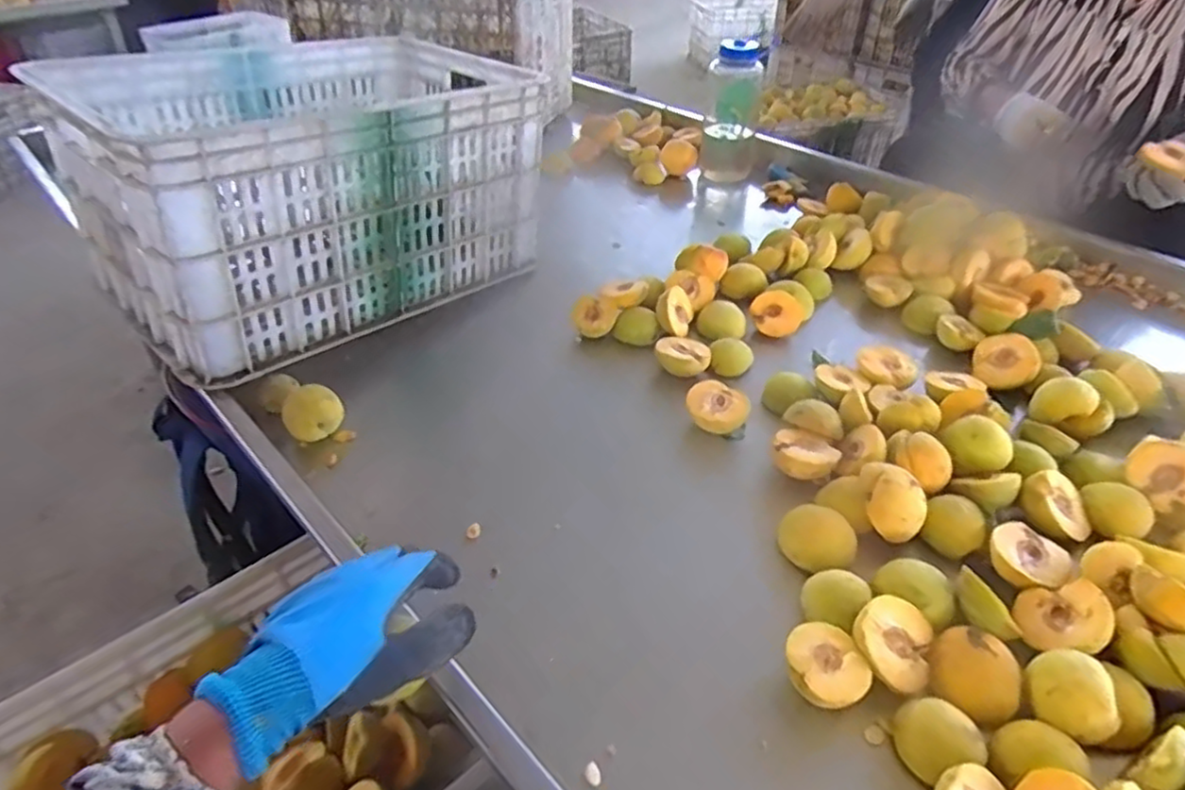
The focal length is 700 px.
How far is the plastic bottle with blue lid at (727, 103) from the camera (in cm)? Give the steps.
Endpoints: (739, 38), (724, 185)
True size ≈ 27.6 cm
Size in the image = √((739 − 724)² + (185 − 38)²) = 148 px
Distance = focal length × true size / size in the image = 700 × 27.6 / 148 = 130.5 cm
